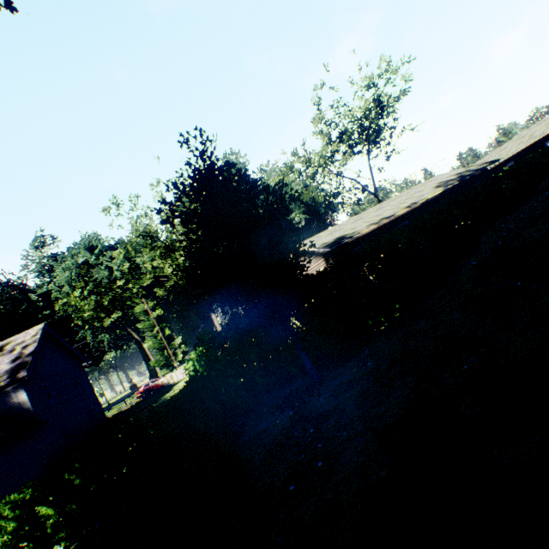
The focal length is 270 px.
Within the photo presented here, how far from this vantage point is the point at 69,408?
23438mm

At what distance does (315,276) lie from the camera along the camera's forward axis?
437 inches

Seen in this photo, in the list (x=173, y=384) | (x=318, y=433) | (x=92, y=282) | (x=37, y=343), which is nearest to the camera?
(x=318, y=433)

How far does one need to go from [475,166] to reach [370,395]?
31.4 m

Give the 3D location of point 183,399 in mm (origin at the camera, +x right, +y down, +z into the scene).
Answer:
(-2811, 3840, 8445)

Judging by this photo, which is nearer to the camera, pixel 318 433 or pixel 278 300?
pixel 318 433

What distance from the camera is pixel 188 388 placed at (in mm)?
10000

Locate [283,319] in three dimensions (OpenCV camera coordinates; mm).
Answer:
(265, 1325, 8078)

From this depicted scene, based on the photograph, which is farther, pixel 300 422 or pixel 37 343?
pixel 37 343

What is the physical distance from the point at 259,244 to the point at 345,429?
5.66 metres

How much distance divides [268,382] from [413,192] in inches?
1058

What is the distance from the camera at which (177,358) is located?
52.9 meters

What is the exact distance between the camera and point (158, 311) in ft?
178

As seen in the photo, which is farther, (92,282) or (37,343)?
(92,282)

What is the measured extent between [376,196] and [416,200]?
1929 centimetres

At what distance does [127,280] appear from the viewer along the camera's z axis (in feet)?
199

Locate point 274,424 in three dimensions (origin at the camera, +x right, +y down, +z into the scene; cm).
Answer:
(-1, 423, 777)

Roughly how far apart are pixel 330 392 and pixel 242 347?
3.48 m

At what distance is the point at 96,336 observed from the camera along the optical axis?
188 feet

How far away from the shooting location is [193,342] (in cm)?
7700

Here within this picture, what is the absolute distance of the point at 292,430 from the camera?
688cm

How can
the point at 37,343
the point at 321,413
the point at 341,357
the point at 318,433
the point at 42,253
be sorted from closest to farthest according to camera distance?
1. the point at 318,433
2. the point at 321,413
3. the point at 341,357
4. the point at 37,343
5. the point at 42,253

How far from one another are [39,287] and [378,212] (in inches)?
2602
